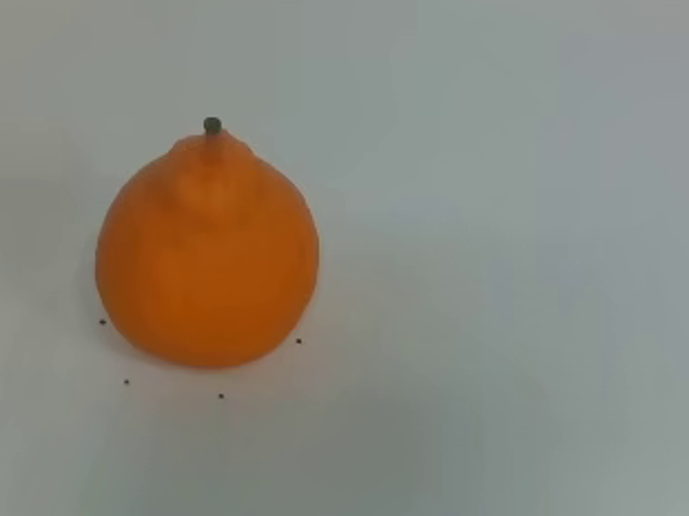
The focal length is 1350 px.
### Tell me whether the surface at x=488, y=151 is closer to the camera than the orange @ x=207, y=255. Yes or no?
no

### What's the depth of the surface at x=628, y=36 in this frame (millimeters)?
about 653mm

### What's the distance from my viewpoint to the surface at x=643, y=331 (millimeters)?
about 515mm

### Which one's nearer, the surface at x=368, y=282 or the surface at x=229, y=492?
the surface at x=229, y=492

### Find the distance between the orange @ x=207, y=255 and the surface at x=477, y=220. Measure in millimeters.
about 146mm

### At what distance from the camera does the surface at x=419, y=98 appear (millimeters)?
about 617mm

